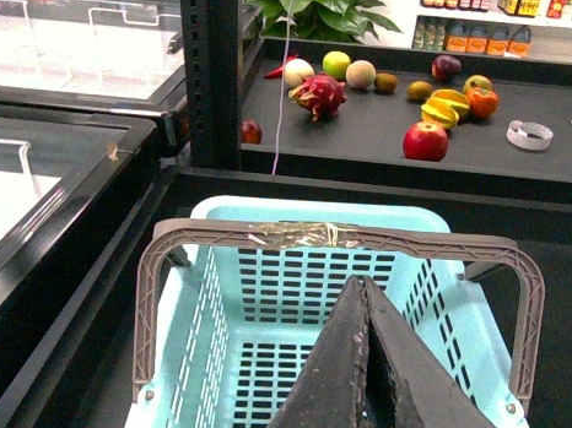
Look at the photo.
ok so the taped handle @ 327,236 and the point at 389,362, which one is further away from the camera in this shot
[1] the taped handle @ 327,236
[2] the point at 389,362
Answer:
[1] the taped handle @ 327,236
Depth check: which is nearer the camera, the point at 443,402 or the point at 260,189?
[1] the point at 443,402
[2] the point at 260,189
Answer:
[1] the point at 443,402
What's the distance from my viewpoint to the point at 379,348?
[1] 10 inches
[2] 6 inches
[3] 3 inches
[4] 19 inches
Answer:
[3] 3 inches
